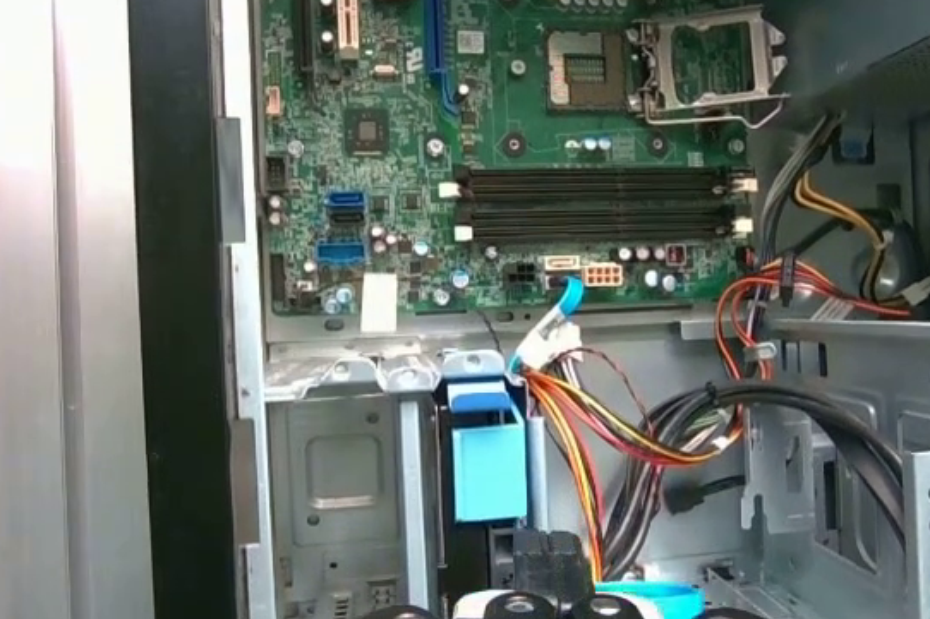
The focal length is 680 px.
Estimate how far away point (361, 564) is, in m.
0.333
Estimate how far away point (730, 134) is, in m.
0.352
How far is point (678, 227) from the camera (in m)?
0.342
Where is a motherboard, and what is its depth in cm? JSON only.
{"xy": [496, 74], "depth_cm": 33.3}
